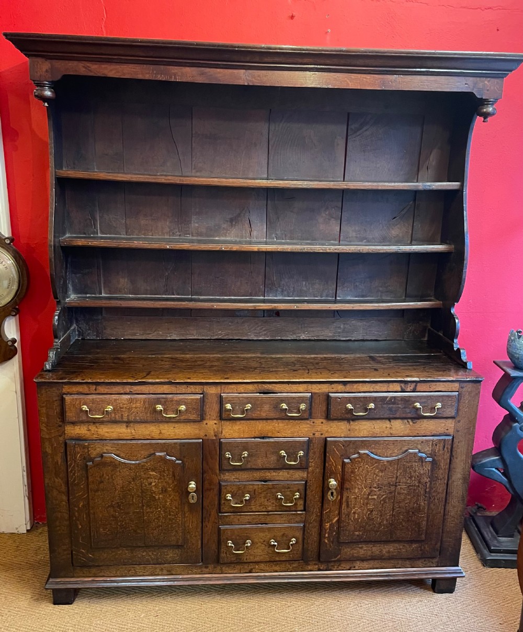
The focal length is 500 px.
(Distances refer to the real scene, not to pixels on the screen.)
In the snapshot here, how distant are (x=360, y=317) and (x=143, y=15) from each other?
5.18 ft

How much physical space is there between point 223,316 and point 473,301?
1215 mm

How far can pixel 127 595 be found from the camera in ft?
7.03

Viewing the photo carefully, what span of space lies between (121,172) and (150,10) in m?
0.66

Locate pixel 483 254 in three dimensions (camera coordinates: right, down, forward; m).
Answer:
(1.06, -0.29, 2.40)

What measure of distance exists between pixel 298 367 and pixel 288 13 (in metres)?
1.47

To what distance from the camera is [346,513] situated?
2055 millimetres

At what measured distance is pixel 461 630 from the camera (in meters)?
2.00

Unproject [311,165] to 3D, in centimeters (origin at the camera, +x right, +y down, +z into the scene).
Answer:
(22, -66, 221)

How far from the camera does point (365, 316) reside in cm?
236

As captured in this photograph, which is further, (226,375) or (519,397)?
(519,397)

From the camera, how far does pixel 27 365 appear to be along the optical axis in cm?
235

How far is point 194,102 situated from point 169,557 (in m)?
1.88

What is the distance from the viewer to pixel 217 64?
5.86ft

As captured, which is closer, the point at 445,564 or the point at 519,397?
the point at 445,564

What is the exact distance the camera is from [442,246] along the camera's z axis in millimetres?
2127

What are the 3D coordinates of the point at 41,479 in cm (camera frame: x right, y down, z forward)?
(-107, 80, 246)

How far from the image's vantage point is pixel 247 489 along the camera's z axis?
2.01m

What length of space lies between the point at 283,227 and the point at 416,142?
68 centimetres

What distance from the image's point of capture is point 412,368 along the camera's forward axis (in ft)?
6.73
